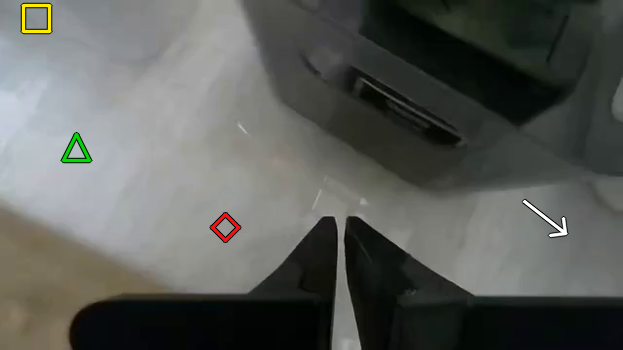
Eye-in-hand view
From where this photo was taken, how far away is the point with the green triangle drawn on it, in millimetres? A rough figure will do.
149 millimetres.
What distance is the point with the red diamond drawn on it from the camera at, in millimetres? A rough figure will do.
144 millimetres.
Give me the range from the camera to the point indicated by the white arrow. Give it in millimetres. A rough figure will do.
154 millimetres.
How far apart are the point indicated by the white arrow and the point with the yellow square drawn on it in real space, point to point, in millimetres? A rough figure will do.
291 millimetres.
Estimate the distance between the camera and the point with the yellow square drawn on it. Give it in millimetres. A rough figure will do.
163 millimetres.
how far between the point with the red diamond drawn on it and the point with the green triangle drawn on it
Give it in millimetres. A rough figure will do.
82 millimetres.
